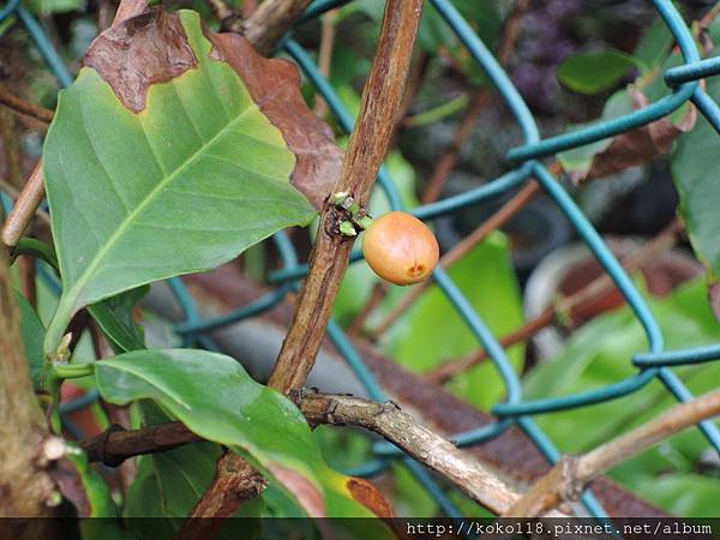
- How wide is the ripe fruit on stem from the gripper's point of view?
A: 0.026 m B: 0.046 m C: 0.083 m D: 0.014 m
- D
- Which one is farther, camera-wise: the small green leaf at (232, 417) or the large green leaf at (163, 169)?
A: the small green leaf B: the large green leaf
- B
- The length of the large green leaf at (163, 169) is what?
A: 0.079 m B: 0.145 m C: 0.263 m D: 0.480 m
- A
